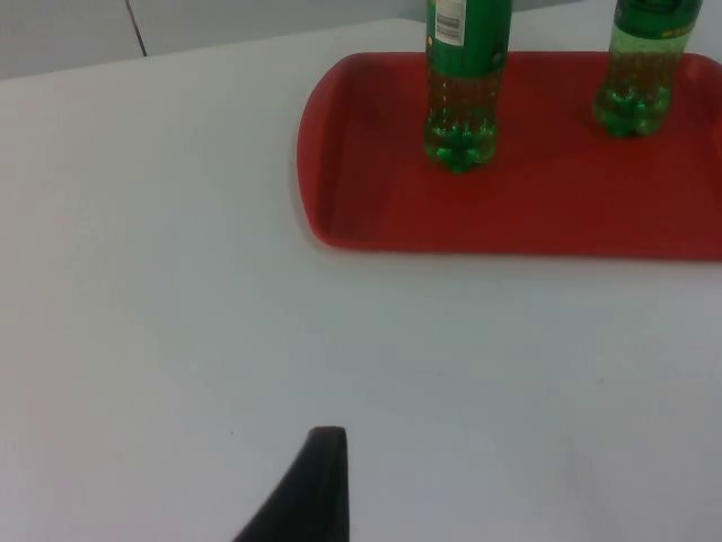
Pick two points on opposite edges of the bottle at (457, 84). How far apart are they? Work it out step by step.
True size ≈ 5.5 cm
Edges: (428, 84), (500, 86)
Apparent size = √((500 − 428)² + (86 − 84)²) = 72 px
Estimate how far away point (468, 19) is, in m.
0.470
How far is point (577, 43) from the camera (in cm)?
69.4
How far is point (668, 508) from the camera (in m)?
0.394
